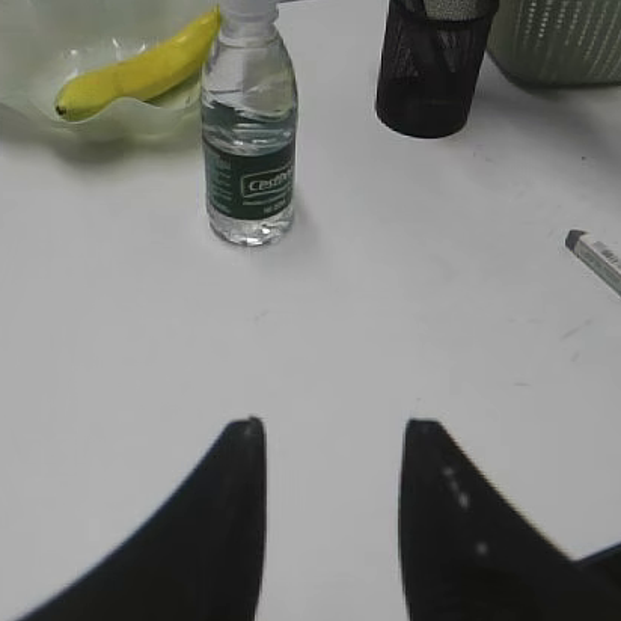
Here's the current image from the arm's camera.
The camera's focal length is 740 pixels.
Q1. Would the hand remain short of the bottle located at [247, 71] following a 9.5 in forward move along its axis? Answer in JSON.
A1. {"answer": true}

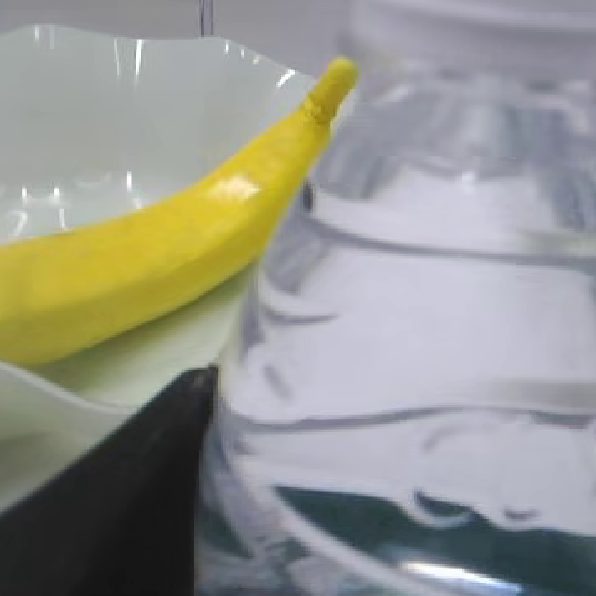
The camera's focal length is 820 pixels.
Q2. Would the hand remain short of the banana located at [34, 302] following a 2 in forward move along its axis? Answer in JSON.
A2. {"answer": true}

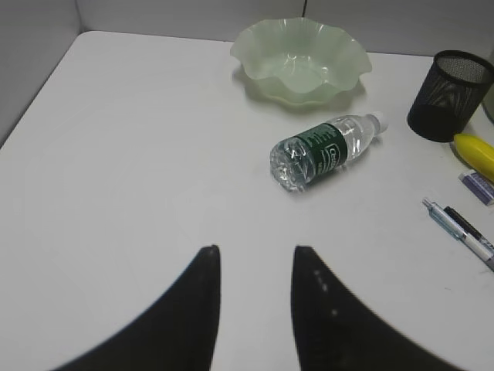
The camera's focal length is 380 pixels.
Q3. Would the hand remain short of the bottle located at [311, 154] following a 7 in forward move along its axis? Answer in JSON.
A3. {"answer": true}

